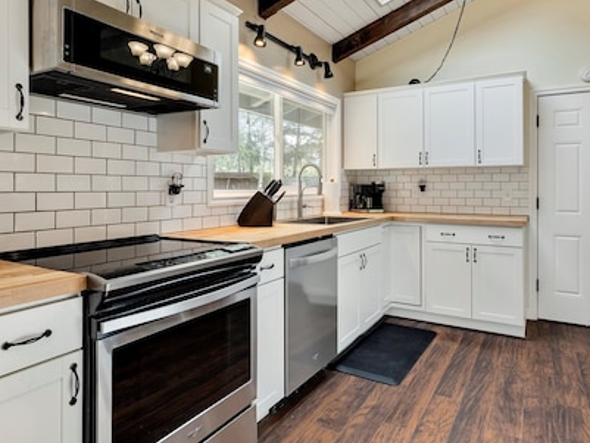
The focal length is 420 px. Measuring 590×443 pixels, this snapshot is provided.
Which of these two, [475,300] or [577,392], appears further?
[475,300]

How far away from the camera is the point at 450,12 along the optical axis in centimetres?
394

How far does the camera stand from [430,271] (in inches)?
144

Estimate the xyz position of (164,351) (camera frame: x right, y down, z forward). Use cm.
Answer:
(-46, 46, 157)

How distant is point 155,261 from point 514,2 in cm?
393

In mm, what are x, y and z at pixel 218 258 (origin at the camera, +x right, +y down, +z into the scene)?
(-303, 142, 1732)

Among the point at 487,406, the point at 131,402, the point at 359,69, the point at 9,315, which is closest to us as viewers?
the point at 9,315

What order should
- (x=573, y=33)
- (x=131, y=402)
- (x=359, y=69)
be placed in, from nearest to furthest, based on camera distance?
1. (x=131, y=402)
2. (x=573, y=33)
3. (x=359, y=69)

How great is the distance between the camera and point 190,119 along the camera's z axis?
2167mm

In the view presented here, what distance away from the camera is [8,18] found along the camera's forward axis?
4.54 feet

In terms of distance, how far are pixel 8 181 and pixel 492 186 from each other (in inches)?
145

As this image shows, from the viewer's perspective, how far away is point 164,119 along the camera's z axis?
7.46 ft

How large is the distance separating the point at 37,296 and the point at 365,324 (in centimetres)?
254

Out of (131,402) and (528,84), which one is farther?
(528,84)

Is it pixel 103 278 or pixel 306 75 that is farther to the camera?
pixel 306 75

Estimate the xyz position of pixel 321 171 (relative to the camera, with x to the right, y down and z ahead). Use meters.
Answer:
(0.27, -0.50, 4.15)

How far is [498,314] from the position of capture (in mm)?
3402

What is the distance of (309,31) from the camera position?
3619 millimetres

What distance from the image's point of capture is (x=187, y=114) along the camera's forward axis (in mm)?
2177

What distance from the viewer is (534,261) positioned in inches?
150

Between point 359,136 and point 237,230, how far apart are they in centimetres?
206

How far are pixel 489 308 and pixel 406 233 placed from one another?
0.89 metres

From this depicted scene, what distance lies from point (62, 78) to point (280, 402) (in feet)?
6.36
